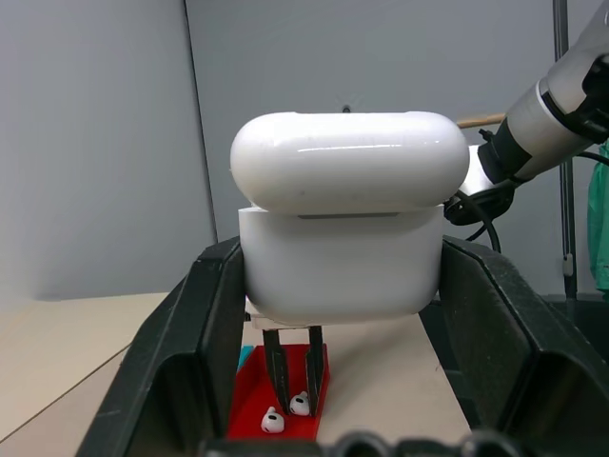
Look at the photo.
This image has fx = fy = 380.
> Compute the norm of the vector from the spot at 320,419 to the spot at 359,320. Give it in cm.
Roughly 23.6cm.
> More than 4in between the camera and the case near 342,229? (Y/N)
N.
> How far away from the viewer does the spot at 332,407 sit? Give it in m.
Roughly 0.303m.
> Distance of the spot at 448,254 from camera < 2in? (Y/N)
N.
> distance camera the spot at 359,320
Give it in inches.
Roughly 3.6in.
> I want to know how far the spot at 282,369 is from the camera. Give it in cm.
Roughly 29.3cm.
